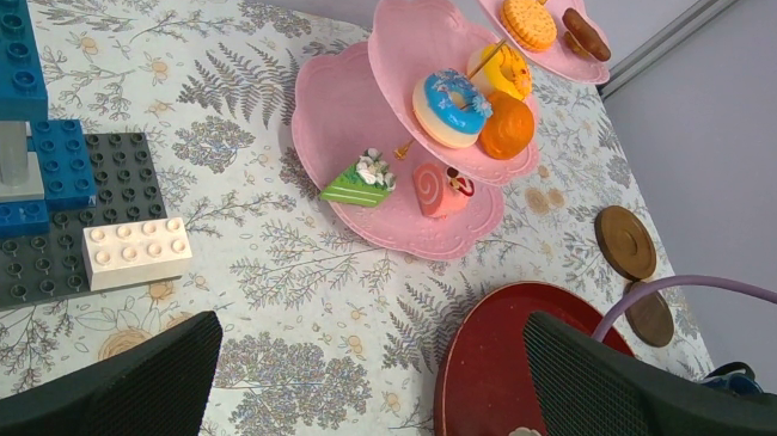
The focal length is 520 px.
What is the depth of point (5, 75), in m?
0.231
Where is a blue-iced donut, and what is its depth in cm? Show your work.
Pixel: (450, 106)
Endpoints: (423, 81), (477, 138)
Size in the image = √((477 - 423)² + (138 - 81)²) = 79 px
Physical size ≈ 6.6 cm
Distance from the camera = focal length · physical size / size in the image = 520 · 6.6 / 79 = 43.4 cm
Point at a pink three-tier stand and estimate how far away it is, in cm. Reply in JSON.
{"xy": [350, 116], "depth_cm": 54.1}
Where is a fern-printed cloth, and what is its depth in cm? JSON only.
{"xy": [291, 379], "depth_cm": 41.0}
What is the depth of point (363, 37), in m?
0.614
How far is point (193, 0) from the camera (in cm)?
50.9
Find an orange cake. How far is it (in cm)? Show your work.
Pixel: (507, 126)
Endpoints: (500, 159), (515, 98)
Size in the image = √((515 - 500)² + (159 - 98)²) = 63 px
Physical size ≈ 5.5 cm
Distance from the camera = focal length · physical size / size in the image = 520 · 5.5 / 63 = 45.4 cm
